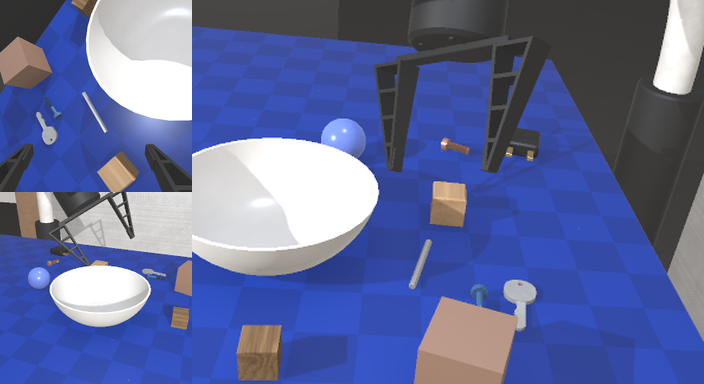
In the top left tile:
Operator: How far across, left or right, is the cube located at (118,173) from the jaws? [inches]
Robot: About 1.2 in right, I think.
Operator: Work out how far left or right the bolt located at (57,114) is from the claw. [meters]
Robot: Roughly 0.046 m left.
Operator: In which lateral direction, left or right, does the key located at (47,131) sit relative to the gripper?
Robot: Left, judging by the image.
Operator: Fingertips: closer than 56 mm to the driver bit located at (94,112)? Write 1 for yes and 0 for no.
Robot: 0
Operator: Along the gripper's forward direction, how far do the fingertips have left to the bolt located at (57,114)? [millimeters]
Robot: Looks like 84 mm.
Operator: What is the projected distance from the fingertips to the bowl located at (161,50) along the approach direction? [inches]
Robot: The bowl located at (161,50) is 2.8 in ahead.
